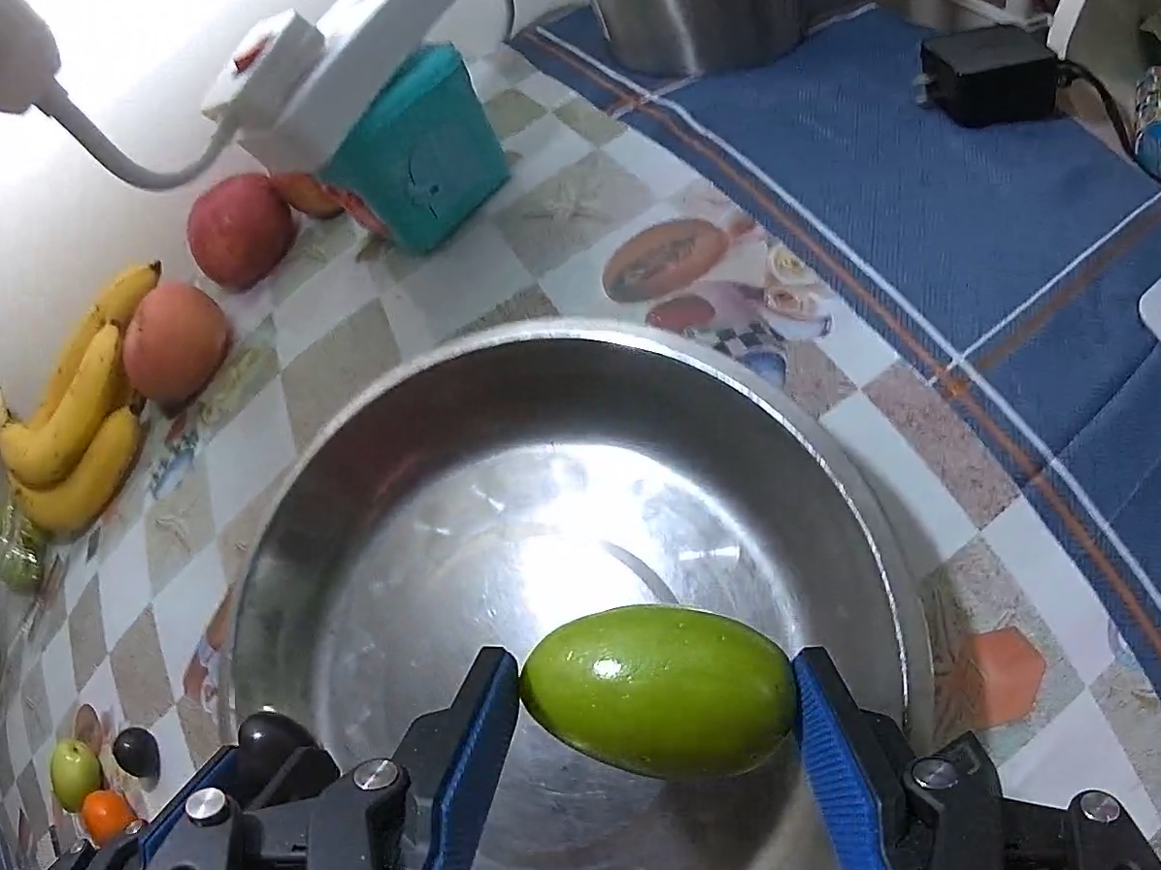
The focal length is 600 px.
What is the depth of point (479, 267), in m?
0.253
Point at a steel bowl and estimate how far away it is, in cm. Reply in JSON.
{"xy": [529, 477], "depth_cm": 20.9}
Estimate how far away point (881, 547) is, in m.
0.142
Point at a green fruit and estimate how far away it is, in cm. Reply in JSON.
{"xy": [658, 692], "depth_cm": 10.6}
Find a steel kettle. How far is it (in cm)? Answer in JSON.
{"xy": [723, 9], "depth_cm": 23.8}
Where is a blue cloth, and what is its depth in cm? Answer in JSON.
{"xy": [1003, 254], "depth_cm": 19.5}
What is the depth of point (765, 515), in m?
0.177
